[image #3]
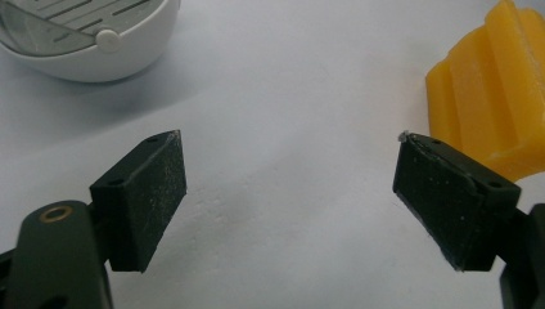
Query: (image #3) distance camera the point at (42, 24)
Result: The point at (42, 24) has a depth from the camera of 0.141m.
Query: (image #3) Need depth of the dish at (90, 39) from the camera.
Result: The distance between the lens and the dish at (90, 39) is 0.123m.
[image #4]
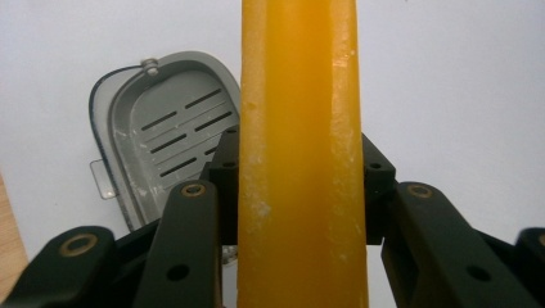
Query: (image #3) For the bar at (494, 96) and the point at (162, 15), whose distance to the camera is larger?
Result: Of the bar at (494, 96) and the point at (162, 15), the one farther from the camera is the bar at (494, 96).
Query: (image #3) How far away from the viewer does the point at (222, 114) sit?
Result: Judging by eye, the point at (222, 114) is 0.173m from the camera.
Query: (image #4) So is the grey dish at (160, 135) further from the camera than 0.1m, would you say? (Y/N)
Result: Y
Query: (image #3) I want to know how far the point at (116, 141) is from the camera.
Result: The point at (116, 141) has a depth from the camera of 0.150m.
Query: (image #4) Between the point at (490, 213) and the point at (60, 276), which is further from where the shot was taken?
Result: As for the point at (60, 276) and the point at (490, 213), the farther away is the point at (490, 213).
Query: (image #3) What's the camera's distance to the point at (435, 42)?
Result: The scene depth at the point at (435, 42) is 0.258m.
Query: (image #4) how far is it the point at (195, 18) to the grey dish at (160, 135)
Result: The grey dish at (160, 135) lies at a distance from the point at (195, 18) of about 0.109m.
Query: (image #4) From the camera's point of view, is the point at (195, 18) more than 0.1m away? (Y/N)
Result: Y
